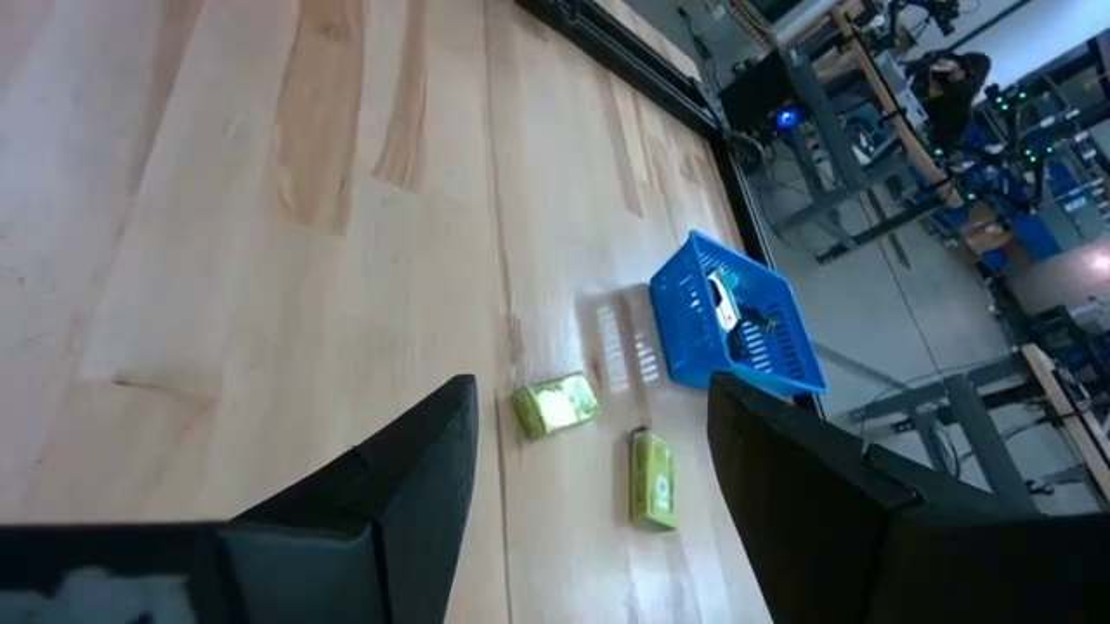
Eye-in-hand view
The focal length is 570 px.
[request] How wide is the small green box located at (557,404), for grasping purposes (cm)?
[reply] Maybe 2.6 centimeters.
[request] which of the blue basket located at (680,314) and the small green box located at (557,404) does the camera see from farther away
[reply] The more distant is the blue basket.
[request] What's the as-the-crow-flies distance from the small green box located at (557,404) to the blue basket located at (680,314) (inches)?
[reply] approx 6.1 inches
